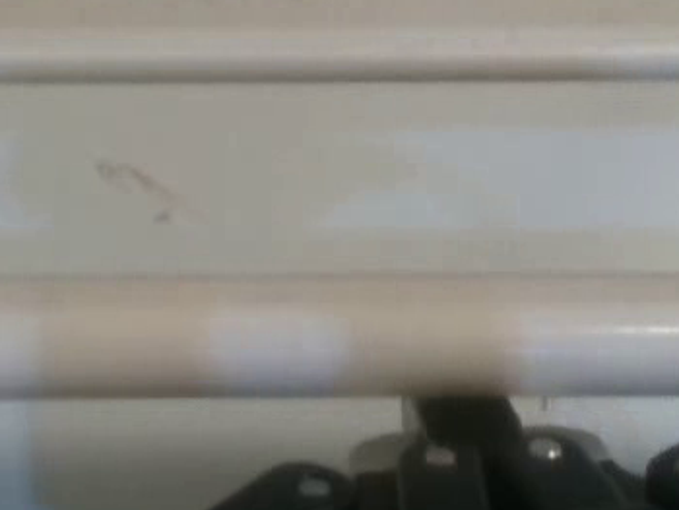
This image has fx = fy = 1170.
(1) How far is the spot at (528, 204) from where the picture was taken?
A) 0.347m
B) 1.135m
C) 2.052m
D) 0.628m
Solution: A)
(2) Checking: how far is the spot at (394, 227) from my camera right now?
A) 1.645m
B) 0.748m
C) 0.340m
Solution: C)
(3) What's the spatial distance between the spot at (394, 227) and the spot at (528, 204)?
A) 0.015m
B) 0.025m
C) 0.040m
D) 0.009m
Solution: C)
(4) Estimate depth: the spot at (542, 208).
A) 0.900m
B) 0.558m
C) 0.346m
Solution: C)
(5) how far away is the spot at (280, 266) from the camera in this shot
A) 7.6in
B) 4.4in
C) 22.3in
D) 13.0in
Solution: D)
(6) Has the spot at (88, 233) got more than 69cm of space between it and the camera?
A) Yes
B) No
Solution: B)
